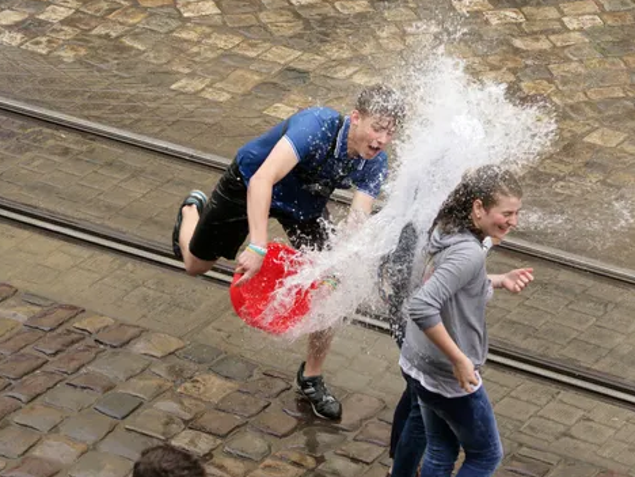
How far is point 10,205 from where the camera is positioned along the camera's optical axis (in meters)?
16.1

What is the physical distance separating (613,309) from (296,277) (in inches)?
134

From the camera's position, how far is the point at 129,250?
1547cm

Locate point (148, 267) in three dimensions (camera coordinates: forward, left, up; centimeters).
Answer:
(1527, 104, -18)

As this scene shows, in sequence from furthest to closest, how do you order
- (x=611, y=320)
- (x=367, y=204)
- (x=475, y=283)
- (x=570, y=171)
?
(x=570, y=171), (x=611, y=320), (x=367, y=204), (x=475, y=283)

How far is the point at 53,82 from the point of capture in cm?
1895

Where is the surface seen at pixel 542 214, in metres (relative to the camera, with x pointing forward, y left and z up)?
(16.53, -1.50, 0.16)

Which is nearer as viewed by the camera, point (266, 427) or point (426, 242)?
point (426, 242)

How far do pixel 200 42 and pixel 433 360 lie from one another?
32.9 feet

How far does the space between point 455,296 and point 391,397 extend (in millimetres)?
3165

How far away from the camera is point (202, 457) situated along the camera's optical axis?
40.3 ft

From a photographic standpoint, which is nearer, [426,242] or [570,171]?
[426,242]

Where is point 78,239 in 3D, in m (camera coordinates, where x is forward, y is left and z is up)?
(15.66, 1.52, -0.01)

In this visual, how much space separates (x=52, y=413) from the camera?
12692mm

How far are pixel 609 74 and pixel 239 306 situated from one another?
26.5 ft

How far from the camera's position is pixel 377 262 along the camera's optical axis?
12026 mm

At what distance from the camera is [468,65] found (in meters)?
19.6

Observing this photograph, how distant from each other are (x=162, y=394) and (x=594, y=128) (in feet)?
20.3

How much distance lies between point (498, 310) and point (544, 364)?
111cm

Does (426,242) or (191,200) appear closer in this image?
(426,242)

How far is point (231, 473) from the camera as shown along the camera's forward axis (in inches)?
477

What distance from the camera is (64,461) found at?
39.7ft

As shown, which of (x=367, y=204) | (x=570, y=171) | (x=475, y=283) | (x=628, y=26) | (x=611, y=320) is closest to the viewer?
(x=475, y=283)
